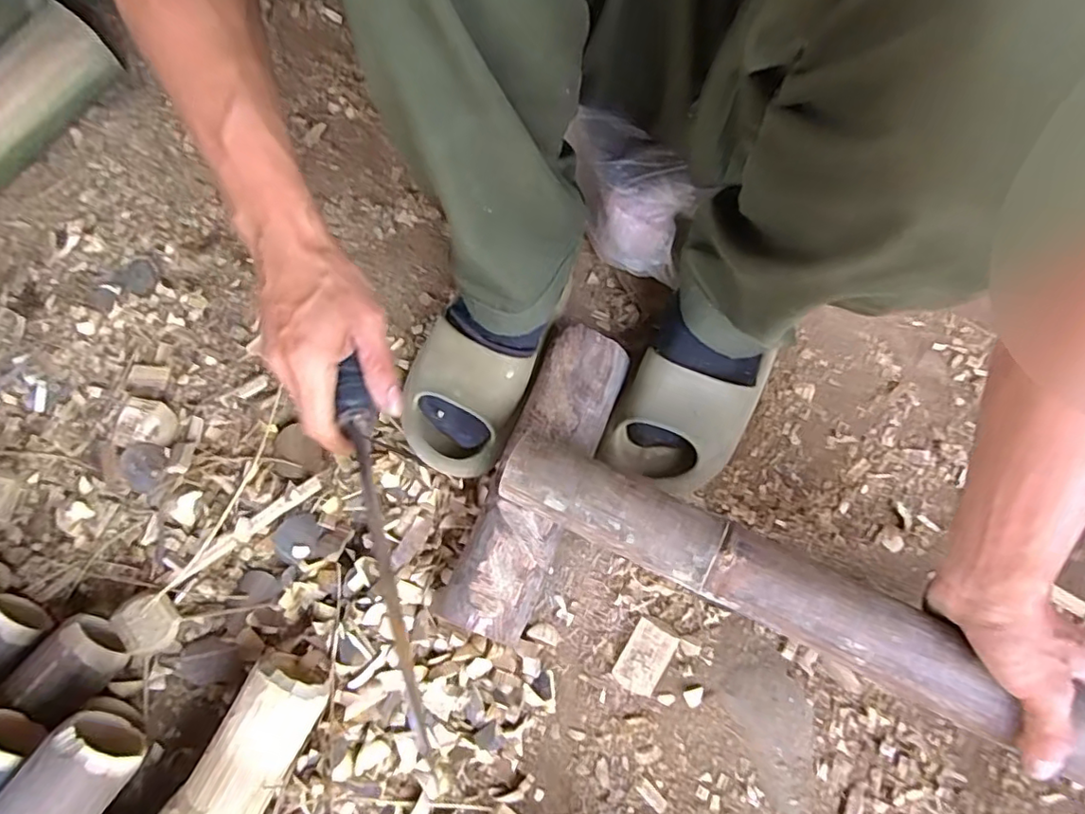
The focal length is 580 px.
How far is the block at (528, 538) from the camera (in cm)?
50.1
